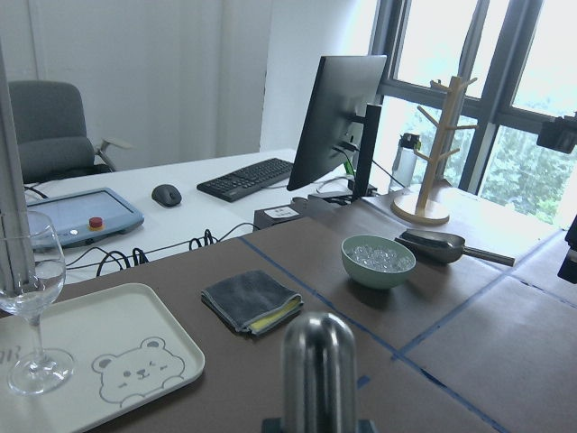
sensor-to-spot at (348, 136) distance: 1254 millimetres.
deeper object, the spot at (416, 352) vs the spot at (228, 203): The spot at (228, 203).
nearest pick (the spot at (48, 191), the spot at (353, 389)): The spot at (353, 389).
the spot at (214, 368) ↔ the spot at (95, 376) distance: 141 millimetres.
camera depth of the spot at (95, 376): 501 millimetres.
depth at the spot at (214, 368): 539 millimetres.
spatial distance the spot at (228, 203) to the spot at (48, 191): 497 millimetres.
